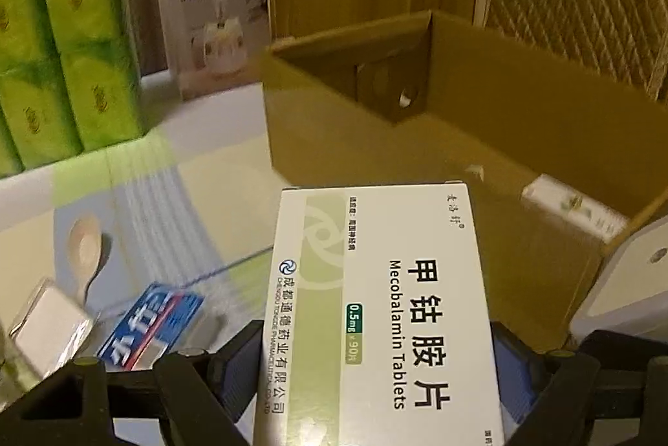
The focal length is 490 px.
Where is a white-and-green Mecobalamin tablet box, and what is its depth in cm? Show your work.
Position in the image: (379, 312)
Edge pixels: (264, 326), (491, 330)
Size in pixels = √((491 - 264)² + (330 - 326)²) = 227 px
Actual size ≈ 6.8 cm
Depth = focal length · actual size / size in pixels = 490 · 6.8 / 227 = 14.7 cm
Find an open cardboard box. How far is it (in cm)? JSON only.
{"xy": [516, 138], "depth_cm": 48.6}
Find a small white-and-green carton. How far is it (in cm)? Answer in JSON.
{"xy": [573, 205], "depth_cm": 39.9}
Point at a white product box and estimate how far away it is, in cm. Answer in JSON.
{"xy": [211, 15], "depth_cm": 54.9}
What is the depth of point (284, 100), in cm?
39.4
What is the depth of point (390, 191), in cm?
17.4
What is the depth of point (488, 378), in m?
0.13
